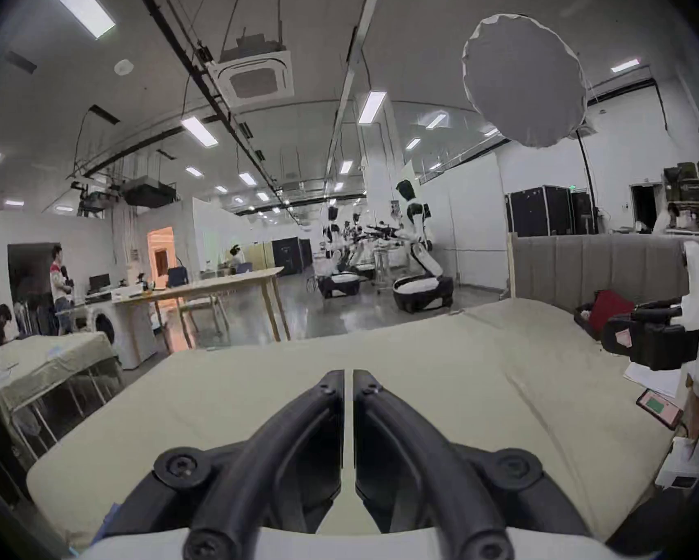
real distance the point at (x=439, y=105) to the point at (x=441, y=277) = 6.51 m.
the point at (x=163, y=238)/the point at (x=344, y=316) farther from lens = The point at (x=163, y=238).
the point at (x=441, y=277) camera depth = 2.58 m.
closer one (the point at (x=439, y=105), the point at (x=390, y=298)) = The point at (x=390, y=298).
